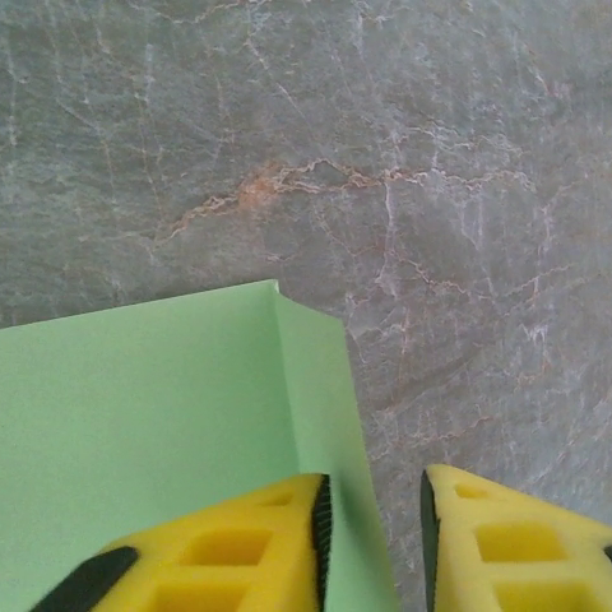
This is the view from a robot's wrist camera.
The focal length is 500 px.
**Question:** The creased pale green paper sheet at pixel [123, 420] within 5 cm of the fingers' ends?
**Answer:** nope

